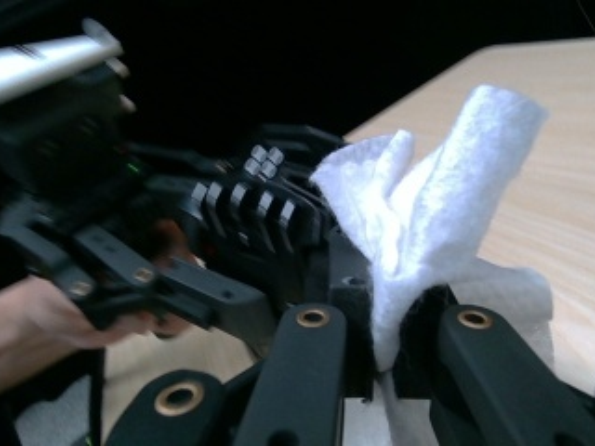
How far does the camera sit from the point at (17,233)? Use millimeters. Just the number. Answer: 170
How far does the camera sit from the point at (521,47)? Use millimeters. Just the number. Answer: 502
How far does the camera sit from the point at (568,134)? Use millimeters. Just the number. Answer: 307
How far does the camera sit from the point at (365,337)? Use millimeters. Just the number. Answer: 79
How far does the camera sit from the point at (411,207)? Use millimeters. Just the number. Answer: 84
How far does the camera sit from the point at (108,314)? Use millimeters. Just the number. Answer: 154
